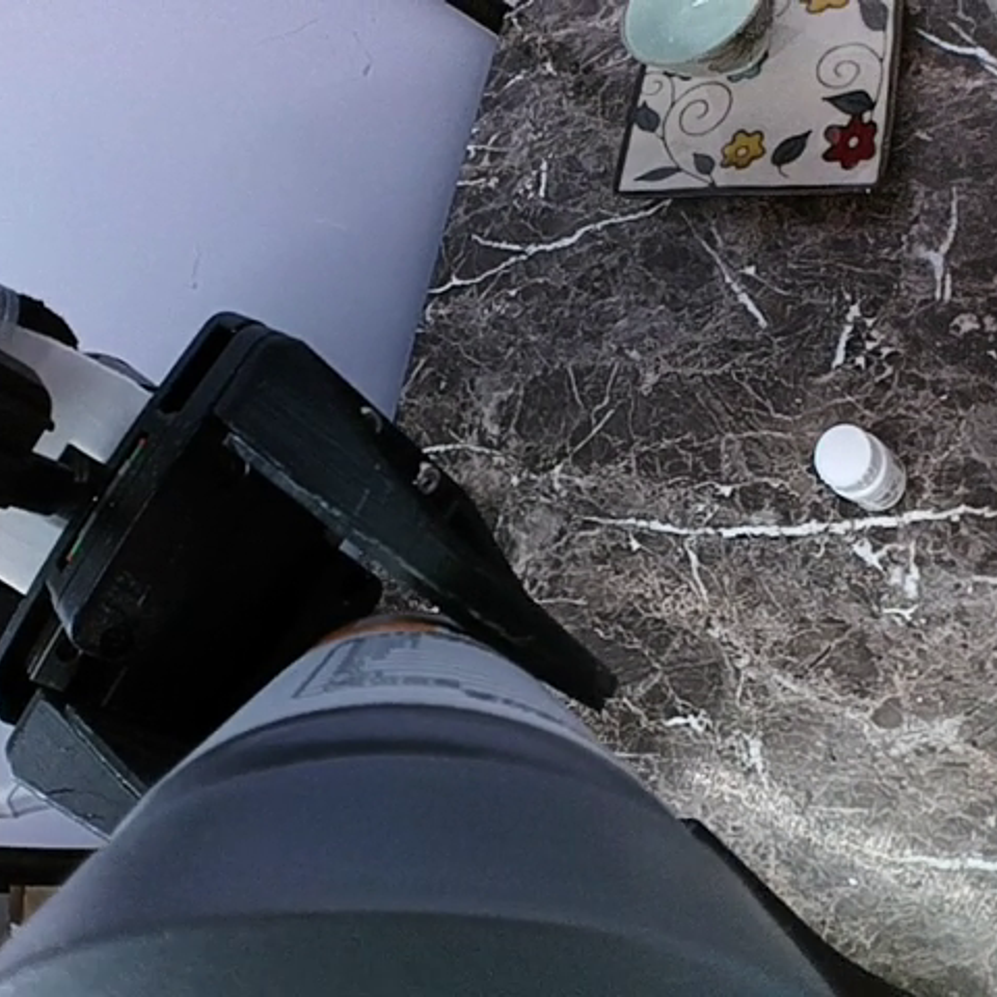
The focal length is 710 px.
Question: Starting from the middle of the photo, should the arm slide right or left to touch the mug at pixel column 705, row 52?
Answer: right

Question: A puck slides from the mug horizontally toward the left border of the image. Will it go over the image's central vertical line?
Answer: yes

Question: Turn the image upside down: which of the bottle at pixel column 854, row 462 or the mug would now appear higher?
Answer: the bottle

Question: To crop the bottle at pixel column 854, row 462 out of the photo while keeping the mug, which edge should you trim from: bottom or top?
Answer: bottom

